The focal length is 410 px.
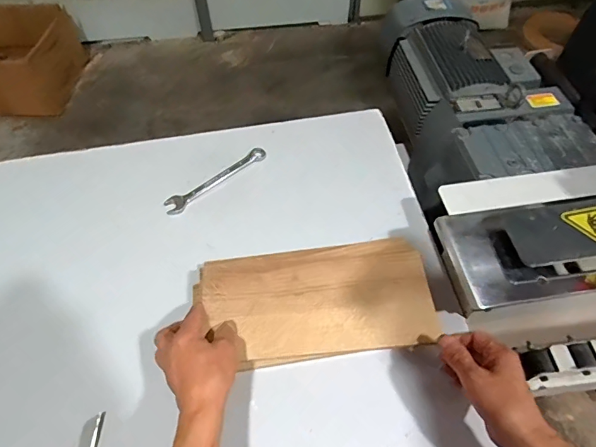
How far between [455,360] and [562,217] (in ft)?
0.799

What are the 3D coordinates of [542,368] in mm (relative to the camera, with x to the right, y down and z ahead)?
(274, 163, 465)

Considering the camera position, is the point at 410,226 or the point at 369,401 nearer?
the point at 369,401

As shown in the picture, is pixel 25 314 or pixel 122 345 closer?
pixel 122 345

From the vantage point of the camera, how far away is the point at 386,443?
500mm

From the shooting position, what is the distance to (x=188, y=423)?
1.277 ft

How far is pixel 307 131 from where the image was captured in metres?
0.783

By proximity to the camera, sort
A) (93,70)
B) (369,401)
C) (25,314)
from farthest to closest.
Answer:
1. (93,70)
2. (25,314)
3. (369,401)

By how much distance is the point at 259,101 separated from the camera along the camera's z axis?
89.68 inches

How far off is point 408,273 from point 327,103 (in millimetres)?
1793

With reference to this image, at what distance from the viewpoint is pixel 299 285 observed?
1.800ft

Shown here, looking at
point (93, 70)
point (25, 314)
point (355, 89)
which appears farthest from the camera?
point (93, 70)

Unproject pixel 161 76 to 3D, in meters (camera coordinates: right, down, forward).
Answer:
(-0.742, -0.800, 2.248)

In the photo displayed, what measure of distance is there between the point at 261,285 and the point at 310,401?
0.159 m

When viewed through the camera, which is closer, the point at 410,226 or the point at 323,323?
the point at 323,323

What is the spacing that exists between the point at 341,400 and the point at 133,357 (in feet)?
0.930

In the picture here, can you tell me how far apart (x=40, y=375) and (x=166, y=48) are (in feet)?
7.014

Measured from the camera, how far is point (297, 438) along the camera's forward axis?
50.1 cm

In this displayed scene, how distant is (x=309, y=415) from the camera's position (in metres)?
0.514

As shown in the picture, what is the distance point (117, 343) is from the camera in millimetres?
573

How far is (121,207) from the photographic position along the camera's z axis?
70.2 centimetres

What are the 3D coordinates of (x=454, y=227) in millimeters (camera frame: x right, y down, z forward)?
(210, 6, 556)

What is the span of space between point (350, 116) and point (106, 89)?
1.993 m
